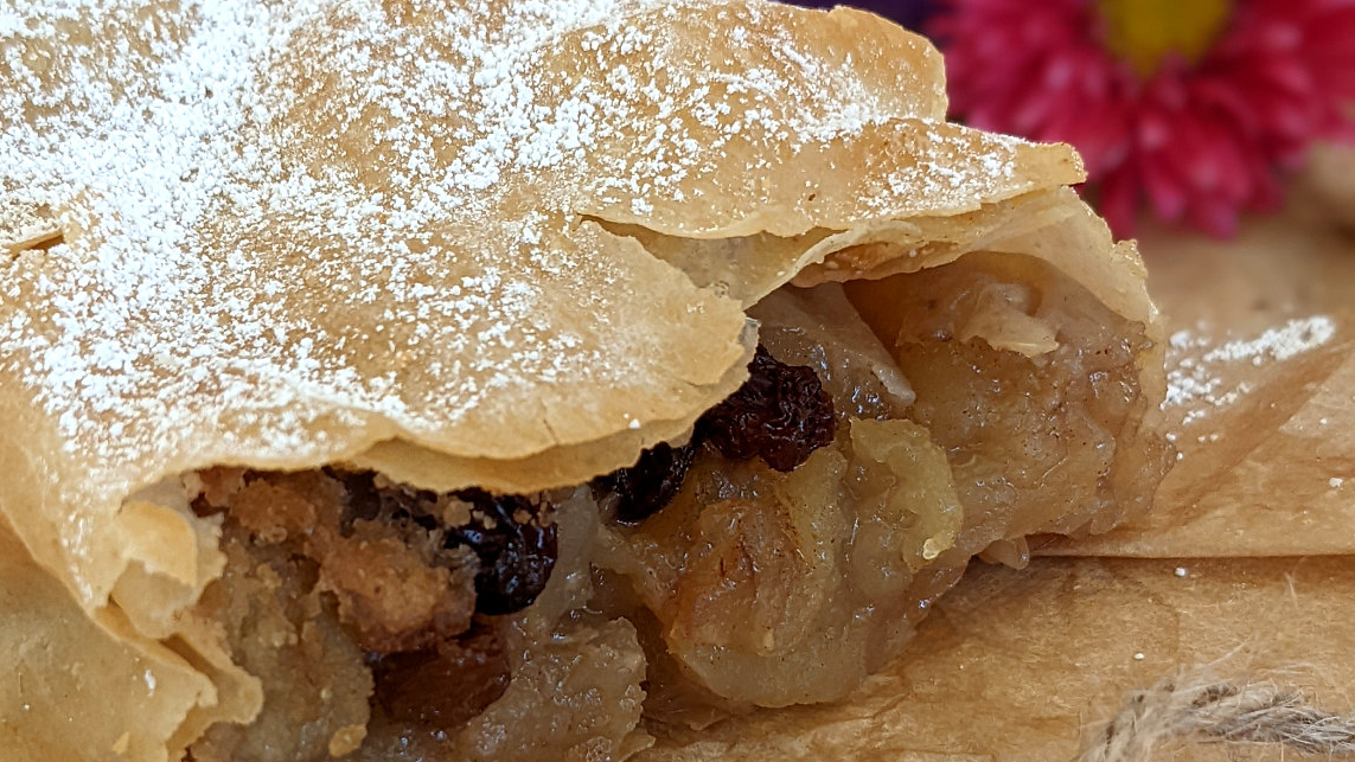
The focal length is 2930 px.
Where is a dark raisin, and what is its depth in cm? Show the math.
Pixel: (772, 415)
Endpoints: (700, 440), (831, 397)
Apparent size = √((831 - 700)² + (440 - 397)²) = 138 px
True size ≈ 1.0 cm
Distance = focal length · true size / apparent size = 2930 · 1.0 / 138 = 21.2 cm
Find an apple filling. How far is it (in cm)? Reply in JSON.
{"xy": [620, 591], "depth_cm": 22.4}
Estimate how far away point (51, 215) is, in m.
0.218
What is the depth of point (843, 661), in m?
0.226
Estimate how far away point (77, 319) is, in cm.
20.7
